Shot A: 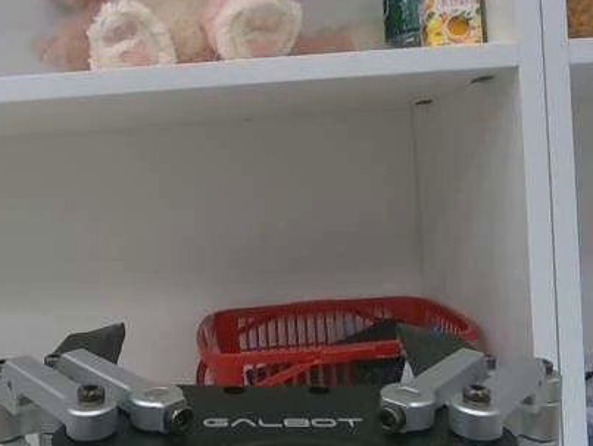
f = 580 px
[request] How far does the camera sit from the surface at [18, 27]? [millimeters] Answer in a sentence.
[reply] The surface at [18, 27] sits 598mm from the camera.
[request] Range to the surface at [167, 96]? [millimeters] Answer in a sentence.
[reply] The distance from the camera to the surface at [167, 96] is 426mm.
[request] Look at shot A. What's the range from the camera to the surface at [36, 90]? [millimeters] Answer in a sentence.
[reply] The surface at [36, 90] is at a depth of 384mm.
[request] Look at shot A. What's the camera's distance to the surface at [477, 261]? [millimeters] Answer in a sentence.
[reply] Measured from the camera, the surface at [477, 261] is 530mm away.
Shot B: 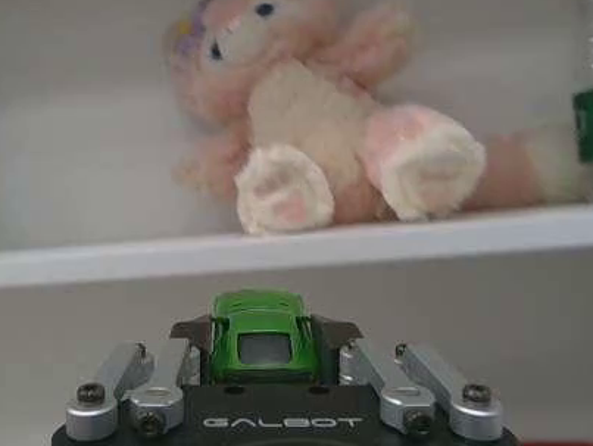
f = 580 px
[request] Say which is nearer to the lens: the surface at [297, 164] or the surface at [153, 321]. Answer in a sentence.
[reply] Checking the surface at [297, 164] against the surface at [153, 321], the one with less depth is the surface at [297, 164].
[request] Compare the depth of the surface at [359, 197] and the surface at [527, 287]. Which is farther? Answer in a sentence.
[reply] Comparing how far the surface at [359, 197] and the surface at [527, 287] are from the camera, the farther is the surface at [527, 287].
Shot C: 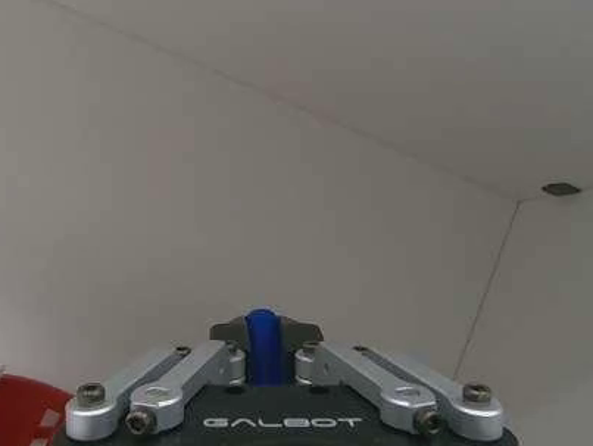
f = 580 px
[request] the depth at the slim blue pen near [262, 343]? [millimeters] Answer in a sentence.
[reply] The slim blue pen near [262, 343] sits 202mm from the camera.
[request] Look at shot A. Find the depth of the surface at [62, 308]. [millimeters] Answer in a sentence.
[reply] From the lens, the surface at [62, 308] is about 628mm away.
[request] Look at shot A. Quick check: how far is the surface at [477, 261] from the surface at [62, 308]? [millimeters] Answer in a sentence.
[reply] The vector from the surface at [477, 261] to the surface at [62, 308] has a length of 439mm.
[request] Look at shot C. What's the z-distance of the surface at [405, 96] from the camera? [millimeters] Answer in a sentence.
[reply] In camera coordinates, the surface at [405, 96] has a depth of 280mm.
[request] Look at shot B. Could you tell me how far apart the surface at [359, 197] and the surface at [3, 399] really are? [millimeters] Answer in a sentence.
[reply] The direct distance between the surface at [359, 197] and the surface at [3, 399] works out to 472mm.
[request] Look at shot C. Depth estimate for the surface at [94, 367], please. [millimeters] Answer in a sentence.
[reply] The distance from the camera to the surface at [94, 367] is 328mm.
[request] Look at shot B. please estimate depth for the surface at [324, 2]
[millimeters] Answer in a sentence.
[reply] The distance between the lens and the surface at [324, 2] is 508mm.
